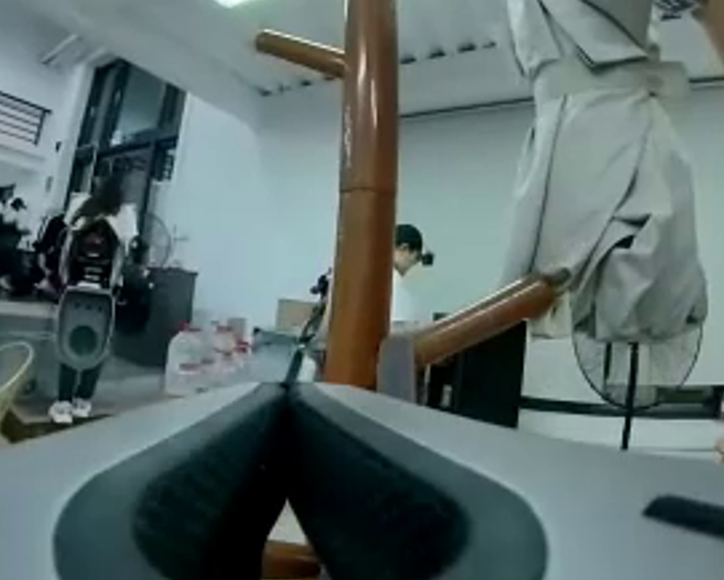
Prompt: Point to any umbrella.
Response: I can't spot any umbrella.

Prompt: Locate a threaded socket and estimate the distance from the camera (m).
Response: I don't see any threaded socket in this image.

Prompt: Along the viewing direction, how far away is the spot at pixel [204, 70]? Use m. Tell me briefly.
Response: Maybe 3.05 meters.

Prompt: At what distance from the camera does the spot at pixel [100, 12] appear? Use m. Tell me briefly.
Response: 2.06 meters or so.

